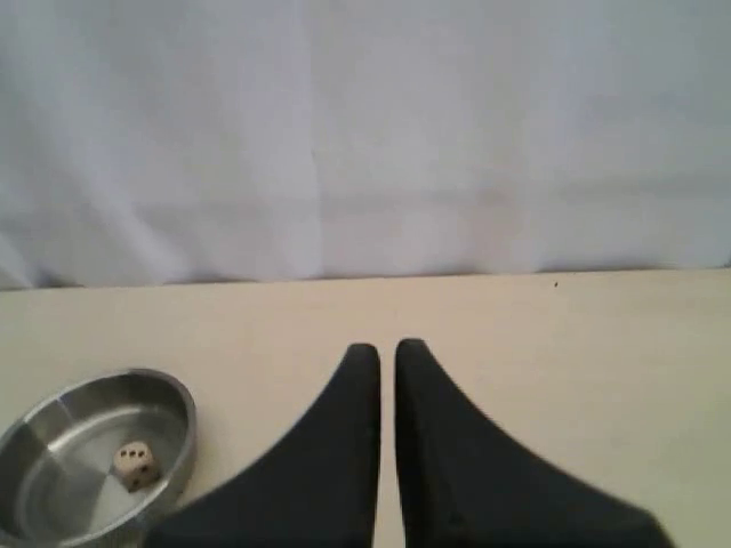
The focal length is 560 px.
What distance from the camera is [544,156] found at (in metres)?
0.586

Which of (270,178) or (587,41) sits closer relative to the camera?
(587,41)

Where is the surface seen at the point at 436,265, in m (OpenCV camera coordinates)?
(0.089, 0.017, 0.690)

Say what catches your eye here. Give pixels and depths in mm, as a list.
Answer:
- bowl (173, 395): 537 mm
- die (134, 462): 483 mm

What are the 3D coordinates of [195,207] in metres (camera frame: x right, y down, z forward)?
(-0.197, -0.052, 0.659)

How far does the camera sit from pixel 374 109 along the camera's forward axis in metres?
0.564

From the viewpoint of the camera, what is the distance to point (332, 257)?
694 millimetres

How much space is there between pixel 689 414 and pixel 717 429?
0.077 feet

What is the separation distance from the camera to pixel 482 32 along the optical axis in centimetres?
51.2

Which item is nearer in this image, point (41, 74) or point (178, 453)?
point (178, 453)

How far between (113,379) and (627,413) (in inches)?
18.95

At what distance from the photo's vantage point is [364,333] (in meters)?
0.623

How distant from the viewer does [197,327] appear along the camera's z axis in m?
0.663

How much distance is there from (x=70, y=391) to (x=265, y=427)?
0.191 metres

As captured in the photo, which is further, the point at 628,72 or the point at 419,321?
the point at 419,321

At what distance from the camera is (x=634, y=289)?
25.04 inches

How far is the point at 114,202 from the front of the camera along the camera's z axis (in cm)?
66.4

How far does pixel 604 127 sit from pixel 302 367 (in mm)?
391
